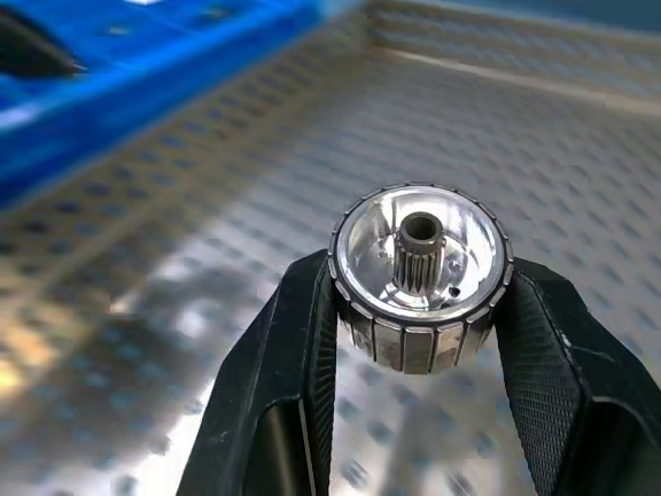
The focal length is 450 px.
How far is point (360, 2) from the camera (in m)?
0.327
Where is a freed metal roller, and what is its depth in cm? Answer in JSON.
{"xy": [421, 255], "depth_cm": 8.4}
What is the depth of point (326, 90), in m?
0.315
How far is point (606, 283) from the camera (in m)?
0.186
